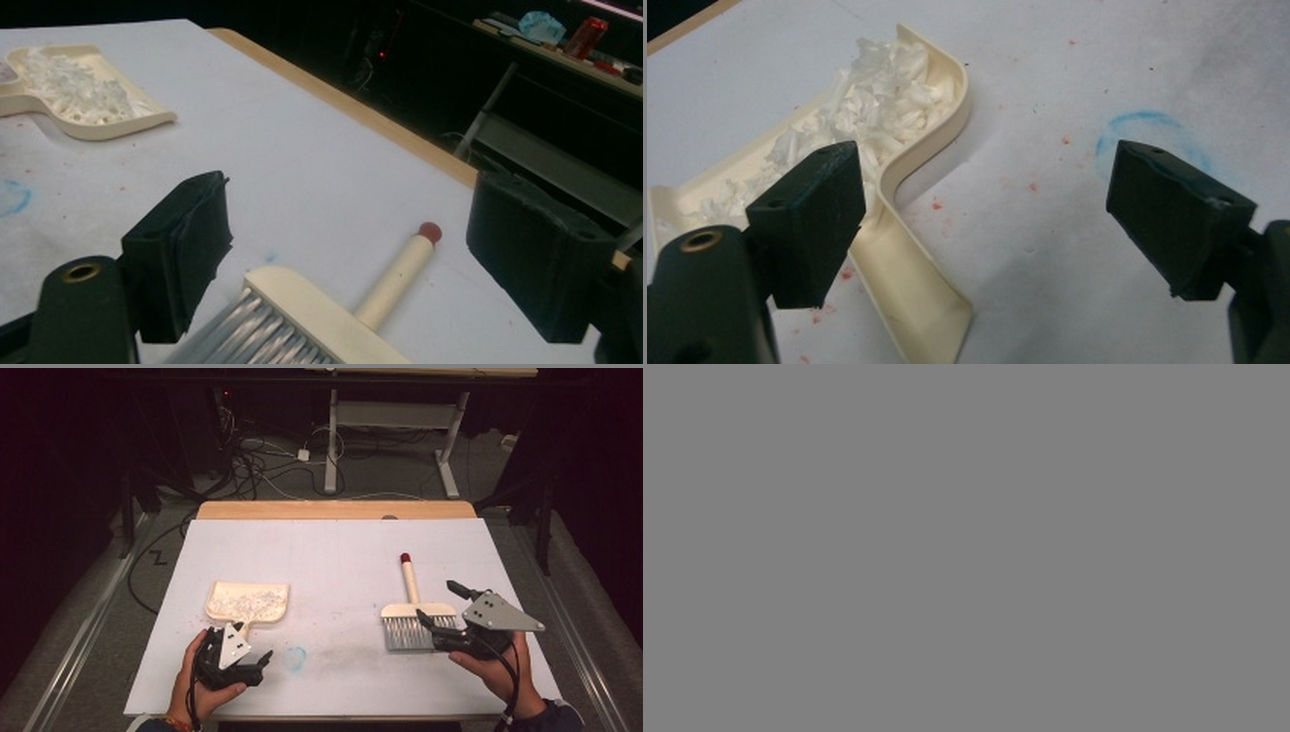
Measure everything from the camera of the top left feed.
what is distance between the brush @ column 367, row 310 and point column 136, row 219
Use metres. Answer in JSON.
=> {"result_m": 0.190}
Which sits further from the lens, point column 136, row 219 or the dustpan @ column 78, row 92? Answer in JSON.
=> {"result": "dustpan @ column 78, row 92"}
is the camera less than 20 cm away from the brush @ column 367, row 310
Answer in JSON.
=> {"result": false}
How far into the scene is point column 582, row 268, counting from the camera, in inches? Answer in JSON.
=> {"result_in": 2.6}
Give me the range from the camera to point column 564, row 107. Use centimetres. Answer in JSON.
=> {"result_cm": 140.8}
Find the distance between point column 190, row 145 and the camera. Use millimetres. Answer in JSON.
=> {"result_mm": 361}
